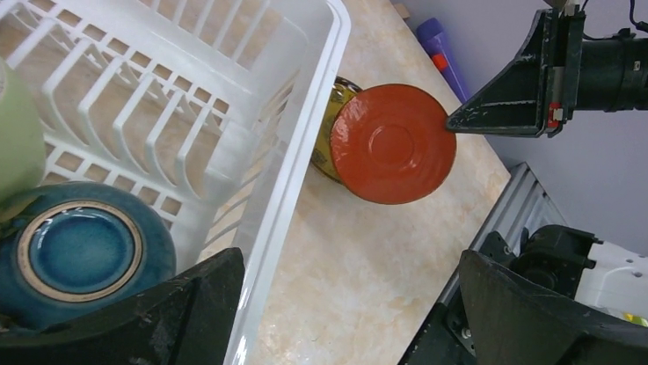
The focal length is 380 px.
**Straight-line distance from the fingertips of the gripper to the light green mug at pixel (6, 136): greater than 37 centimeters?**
No

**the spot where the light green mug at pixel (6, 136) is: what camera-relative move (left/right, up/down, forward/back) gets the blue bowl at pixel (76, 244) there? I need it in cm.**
2.5 to the left, 5.9 up, 1.8 back

